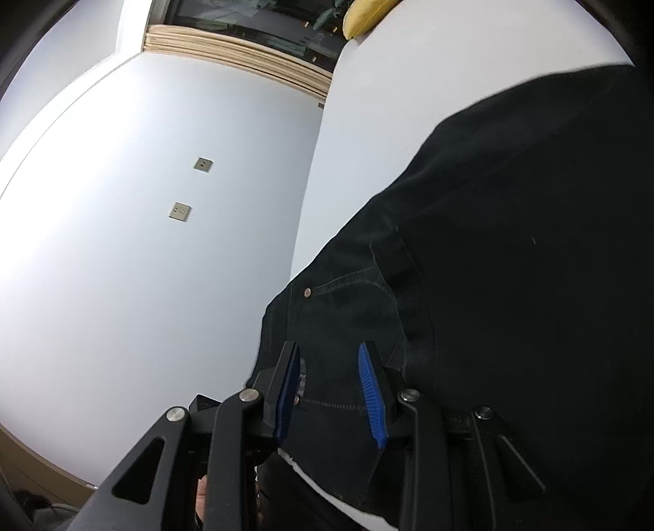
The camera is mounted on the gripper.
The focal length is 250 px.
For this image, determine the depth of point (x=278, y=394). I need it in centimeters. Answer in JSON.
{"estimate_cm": 8.6}
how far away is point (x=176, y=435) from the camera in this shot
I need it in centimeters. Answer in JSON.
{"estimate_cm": 5.9}
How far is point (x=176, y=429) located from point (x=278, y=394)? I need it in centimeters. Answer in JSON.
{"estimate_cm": 4.0}
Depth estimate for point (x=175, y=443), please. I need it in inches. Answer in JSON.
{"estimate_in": 2.2}
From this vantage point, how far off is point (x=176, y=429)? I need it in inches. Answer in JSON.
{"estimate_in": 2.4}
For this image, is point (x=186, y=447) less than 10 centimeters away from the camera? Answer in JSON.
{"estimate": true}
